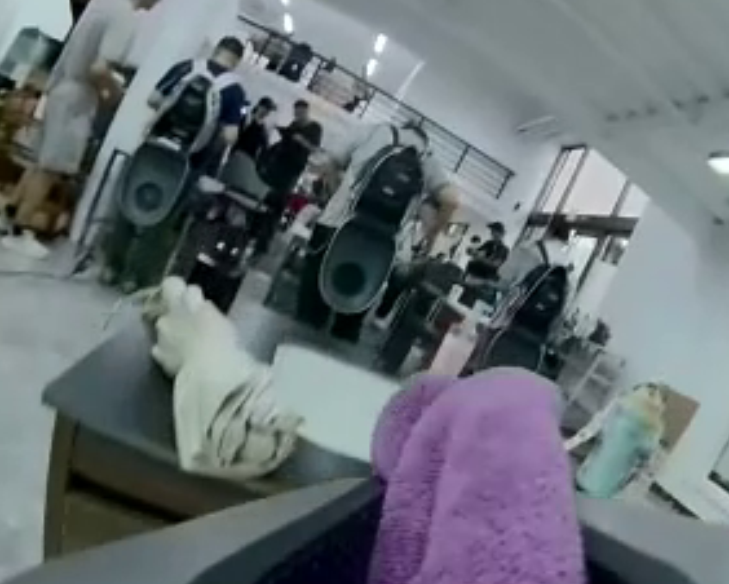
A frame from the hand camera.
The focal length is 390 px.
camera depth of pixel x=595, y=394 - 13.0 ft
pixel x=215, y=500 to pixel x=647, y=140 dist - 12.8 ft
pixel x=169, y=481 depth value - 0.9 ft
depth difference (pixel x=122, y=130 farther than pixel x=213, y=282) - 5.9 ft
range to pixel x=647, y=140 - 9.1 ft
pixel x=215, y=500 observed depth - 1.0 ft
